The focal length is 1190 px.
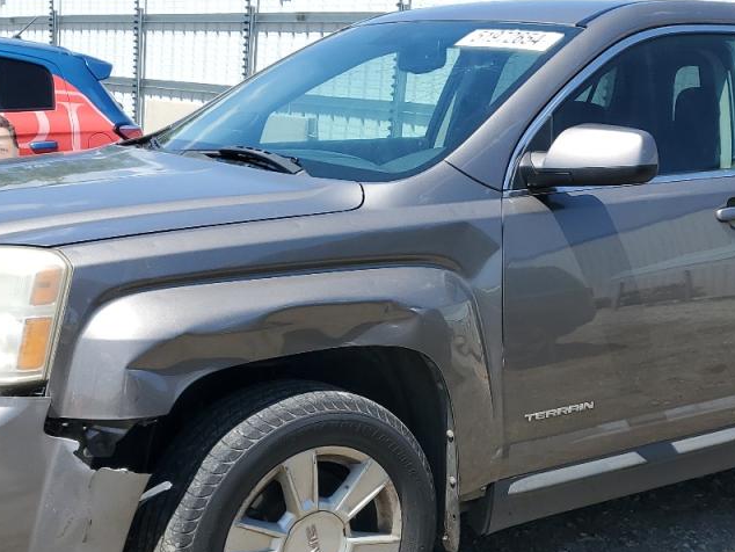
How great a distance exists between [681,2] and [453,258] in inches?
55.9

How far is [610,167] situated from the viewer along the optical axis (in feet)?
10.7

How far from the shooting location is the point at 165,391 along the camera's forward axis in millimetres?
2774

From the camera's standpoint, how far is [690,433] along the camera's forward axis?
12.9 ft

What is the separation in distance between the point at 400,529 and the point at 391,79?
1.52 metres

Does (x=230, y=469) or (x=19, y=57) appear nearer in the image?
(x=230, y=469)

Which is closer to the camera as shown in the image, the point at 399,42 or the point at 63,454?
the point at 63,454

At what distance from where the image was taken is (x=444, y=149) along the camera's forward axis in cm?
344

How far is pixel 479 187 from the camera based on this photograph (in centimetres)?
336

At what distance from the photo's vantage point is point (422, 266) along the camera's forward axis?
3216mm

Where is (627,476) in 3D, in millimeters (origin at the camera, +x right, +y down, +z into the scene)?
(840, 644, 3775)

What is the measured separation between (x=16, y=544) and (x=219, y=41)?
14.0 meters

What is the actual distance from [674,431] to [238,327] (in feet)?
5.58

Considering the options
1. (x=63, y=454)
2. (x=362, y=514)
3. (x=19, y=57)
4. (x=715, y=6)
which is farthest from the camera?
(x=19, y=57)

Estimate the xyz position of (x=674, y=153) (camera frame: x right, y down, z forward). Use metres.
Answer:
(0.99, -0.39, 3.86)

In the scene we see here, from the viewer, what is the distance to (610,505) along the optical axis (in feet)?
15.3

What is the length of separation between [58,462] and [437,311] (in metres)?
1.07

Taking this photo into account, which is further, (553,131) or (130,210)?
(553,131)

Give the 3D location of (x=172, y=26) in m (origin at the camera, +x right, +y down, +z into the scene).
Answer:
(-2.73, -3.49, 17.25)

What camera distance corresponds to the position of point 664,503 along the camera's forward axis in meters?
4.75

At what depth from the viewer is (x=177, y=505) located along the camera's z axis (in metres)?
2.86

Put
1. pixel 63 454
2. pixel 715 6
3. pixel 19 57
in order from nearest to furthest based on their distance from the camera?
1. pixel 63 454
2. pixel 715 6
3. pixel 19 57

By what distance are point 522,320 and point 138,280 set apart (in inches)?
44.7
